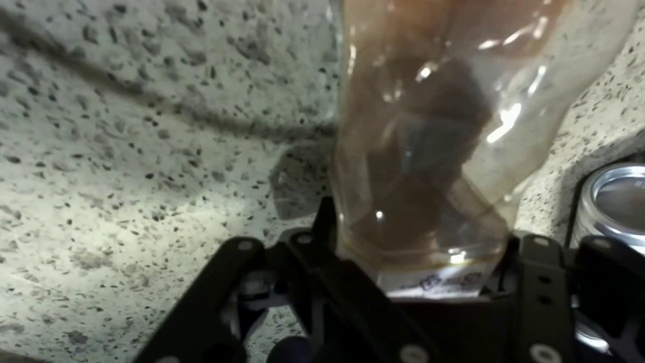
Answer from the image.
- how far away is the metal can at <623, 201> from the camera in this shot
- About 20.0 centimeters from the camera.
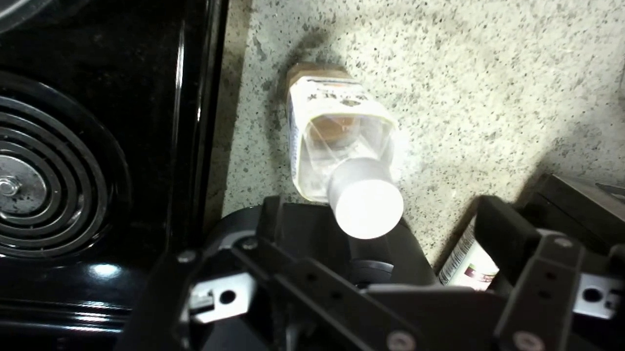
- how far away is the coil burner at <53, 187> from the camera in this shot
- About 29.5 centimeters from the camera.
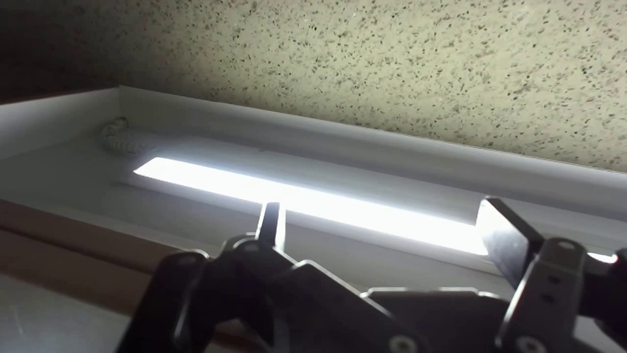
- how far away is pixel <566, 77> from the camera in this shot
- About 31.6 centimeters from the camera.
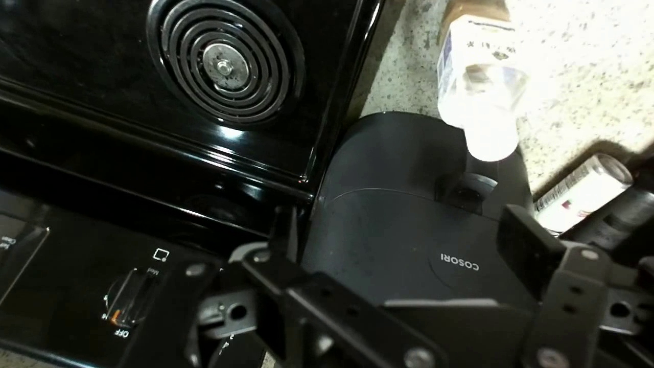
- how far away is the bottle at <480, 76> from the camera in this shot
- About 26.1 centimeters from the camera.
